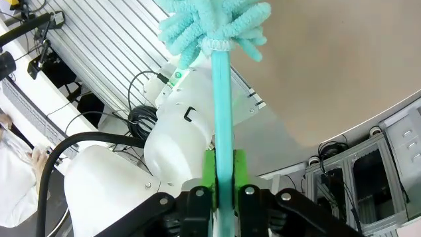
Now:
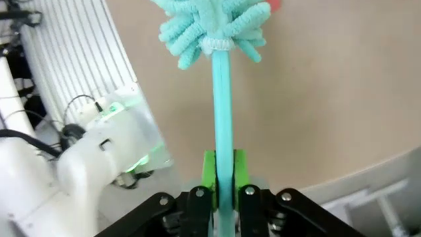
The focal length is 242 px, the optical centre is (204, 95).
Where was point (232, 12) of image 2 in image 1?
moved
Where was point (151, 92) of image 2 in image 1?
hidden
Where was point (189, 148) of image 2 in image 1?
[284, 86]
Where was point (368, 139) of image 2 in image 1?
out of view
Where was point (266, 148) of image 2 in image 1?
[367, 63]
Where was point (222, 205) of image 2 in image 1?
moved
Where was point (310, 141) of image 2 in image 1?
[407, 44]
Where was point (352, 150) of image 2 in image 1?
out of view
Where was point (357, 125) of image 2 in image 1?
out of view
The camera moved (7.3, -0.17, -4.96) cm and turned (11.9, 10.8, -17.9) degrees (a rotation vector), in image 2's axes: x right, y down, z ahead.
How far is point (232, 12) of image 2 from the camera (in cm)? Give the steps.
Same point in image 1: it moved, so can't triangulate
Depth ≈ 11.8 cm
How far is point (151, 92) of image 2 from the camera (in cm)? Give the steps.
Same point in image 1: hidden, so can't triangulate
Depth ≈ 44.2 cm
